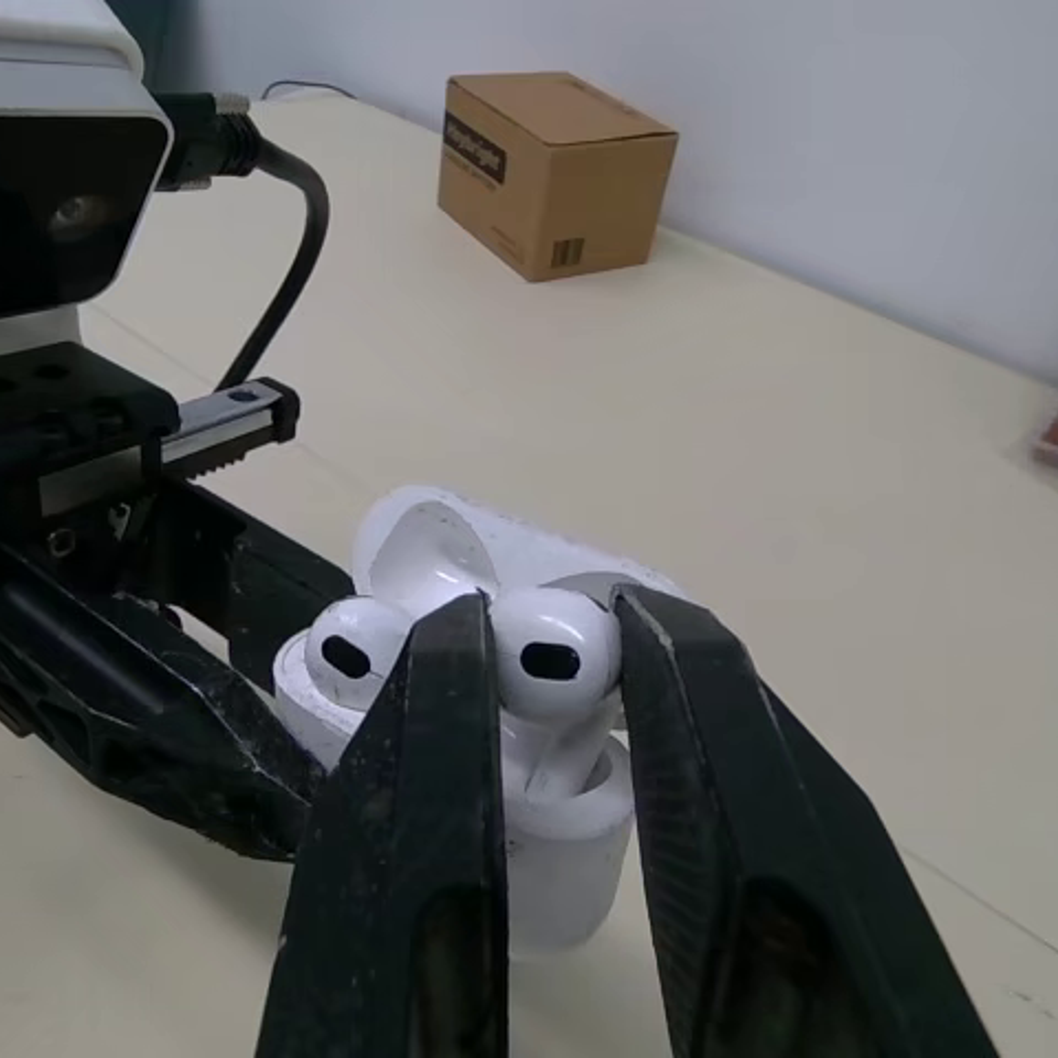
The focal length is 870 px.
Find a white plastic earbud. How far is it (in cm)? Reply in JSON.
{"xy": [355, 640], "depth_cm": 10.9}
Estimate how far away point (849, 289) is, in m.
0.653
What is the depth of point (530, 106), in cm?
61.4
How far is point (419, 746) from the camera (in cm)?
6.9
